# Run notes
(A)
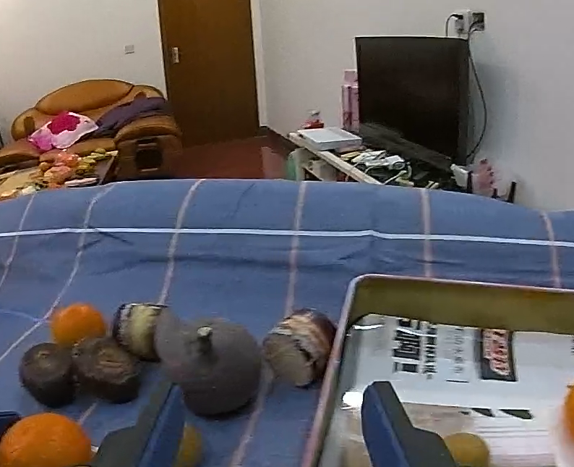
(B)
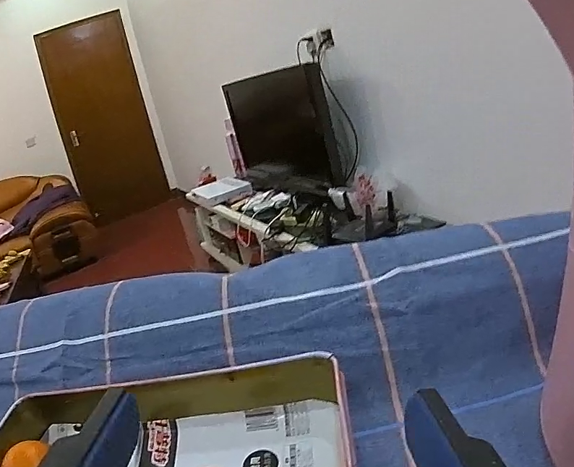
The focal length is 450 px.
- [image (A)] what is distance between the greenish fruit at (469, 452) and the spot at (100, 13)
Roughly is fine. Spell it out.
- fifteen feet
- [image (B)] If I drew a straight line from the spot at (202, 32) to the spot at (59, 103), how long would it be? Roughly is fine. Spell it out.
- seven feet
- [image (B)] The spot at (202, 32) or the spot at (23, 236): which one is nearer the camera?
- the spot at (202, 32)
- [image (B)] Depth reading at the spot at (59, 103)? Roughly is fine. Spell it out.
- twelve feet
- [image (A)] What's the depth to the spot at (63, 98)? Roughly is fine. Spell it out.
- eleven feet
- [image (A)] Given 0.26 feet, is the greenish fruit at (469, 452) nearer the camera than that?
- no
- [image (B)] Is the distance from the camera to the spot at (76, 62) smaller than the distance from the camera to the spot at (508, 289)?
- no
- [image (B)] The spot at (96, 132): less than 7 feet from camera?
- no
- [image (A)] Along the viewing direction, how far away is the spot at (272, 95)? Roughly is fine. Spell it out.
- thirteen feet
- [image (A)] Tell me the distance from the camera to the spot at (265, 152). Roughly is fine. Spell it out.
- thirteen feet
